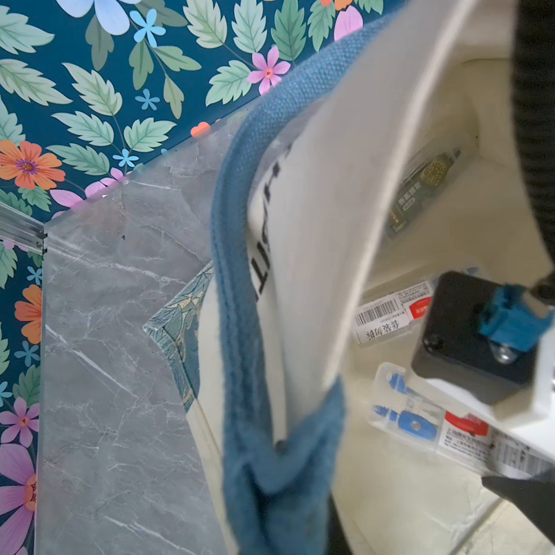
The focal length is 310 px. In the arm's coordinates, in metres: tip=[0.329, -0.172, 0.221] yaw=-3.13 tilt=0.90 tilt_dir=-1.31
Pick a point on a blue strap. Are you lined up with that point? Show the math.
Blue strap: at (277, 484)
Spot straight below the gripper: (370, 430)
Gap right in the picture ≈ 0.005 m, after correcting for the viewing angle (in raw pixels, the point is left of the landing spot)
Gap up in the picture ≈ -0.002 m
Picture right, in the arm's axes = (cos(yaw), sin(yaw)) = (cos(-3.13), sin(-3.13)) = (-1.000, -0.012)
Picture up, in the arm's axes = (-sin(yaw), cos(yaw)) = (0.012, -1.000)
Move = gap right × picture right + gap up × picture up = 0.005 × (-1.000, -0.012) + (-0.002) × (0.012, -1.000) = (-0.005, 0.002) m
Goal = tip + move = (0.329, -0.172) + (-0.005, 0.002) = (0.324, -0.170) m
Length of the move = √((-0.005)² + 0.002²) = 0.005 m
Lined up (within 0.02 m)? 0.005 < 0.02, so yes
